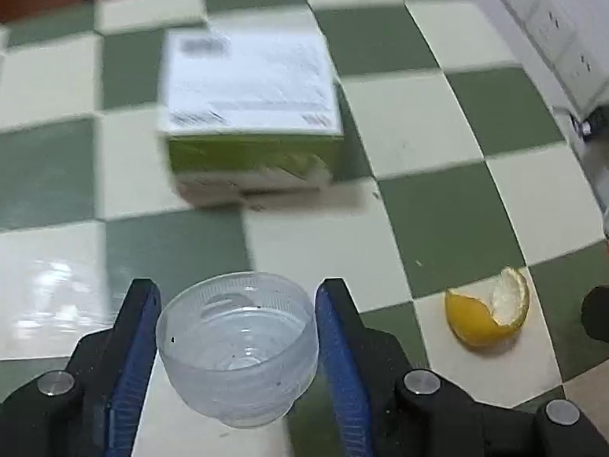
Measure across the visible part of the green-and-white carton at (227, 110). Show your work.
True size ≈ 8.7 cm
Edges: (159, 119), (337, 96)
Apparent size = sqrt((337 - 159)^2 + (119 - 96)^2) = 179 px
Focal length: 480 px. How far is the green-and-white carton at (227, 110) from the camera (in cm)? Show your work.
Depth = focal length * true size / apparent size = 480 * 8.7 / 179 = 23.3 cm
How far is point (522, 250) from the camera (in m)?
0.249
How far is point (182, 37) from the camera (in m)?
0.251
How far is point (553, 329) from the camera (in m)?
0.223
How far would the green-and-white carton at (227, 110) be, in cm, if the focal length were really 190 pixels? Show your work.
Depth = focal length * true size / apparent size = 190 * 8.7 / 179 = 9.2 cm
